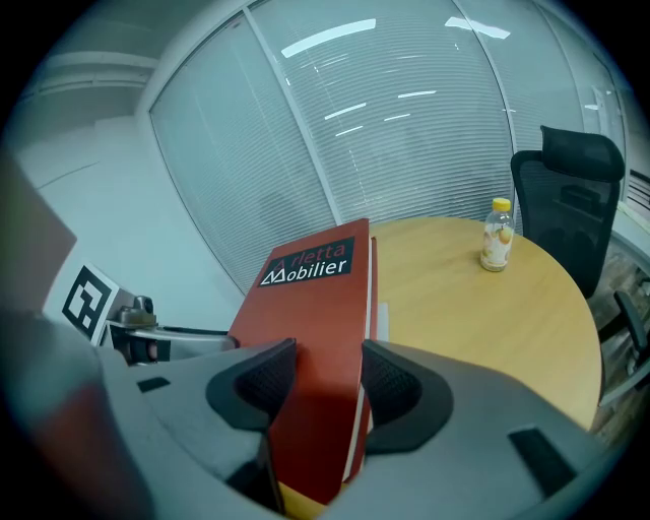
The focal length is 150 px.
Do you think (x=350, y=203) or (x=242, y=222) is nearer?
(x=350, y=203)

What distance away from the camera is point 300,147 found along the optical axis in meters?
0.655

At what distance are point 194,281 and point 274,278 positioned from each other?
4.252 ft

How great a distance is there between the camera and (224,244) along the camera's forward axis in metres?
1.055

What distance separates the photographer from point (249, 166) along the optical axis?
28.68 inches

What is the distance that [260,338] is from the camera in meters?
0.121

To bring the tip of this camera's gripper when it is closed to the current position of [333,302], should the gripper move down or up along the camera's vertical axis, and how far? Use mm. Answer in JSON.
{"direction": "up", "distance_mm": 23}

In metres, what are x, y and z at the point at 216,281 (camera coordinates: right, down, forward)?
(-0.932, 0.157, 1.128)

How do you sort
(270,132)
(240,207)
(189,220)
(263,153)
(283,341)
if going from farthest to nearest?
1. (189,220)
2. (240,207)
3. (263,153)
4. (270,132)
5. (283,341)

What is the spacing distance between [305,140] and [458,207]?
86.9 centimetres

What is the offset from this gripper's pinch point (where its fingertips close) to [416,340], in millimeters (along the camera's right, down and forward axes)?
(170, 88, 131)

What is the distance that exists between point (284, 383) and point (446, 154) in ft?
3.174

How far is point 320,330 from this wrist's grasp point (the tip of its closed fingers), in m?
0.004

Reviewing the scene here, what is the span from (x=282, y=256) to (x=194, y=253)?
1.309m

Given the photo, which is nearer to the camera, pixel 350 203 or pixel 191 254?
pixel 350 203

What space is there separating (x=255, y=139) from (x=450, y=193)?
1.069 metres

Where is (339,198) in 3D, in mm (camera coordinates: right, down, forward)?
(67, -342, 771)

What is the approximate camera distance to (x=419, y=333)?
246mm

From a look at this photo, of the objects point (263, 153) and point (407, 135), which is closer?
point (407, 135)

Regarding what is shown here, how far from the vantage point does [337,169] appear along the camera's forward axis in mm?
691

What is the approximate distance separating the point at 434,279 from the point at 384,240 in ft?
0.978

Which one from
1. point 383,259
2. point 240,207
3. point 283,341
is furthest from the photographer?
point 240,207

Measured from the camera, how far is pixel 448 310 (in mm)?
255

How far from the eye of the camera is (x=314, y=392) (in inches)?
3.26

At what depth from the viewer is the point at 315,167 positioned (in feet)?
2.258

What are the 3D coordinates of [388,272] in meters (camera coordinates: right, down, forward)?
(0.178, 0.028, 0.426)

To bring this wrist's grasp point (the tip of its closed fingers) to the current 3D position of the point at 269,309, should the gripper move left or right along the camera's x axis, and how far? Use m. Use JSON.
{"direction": "left", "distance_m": 0.046}
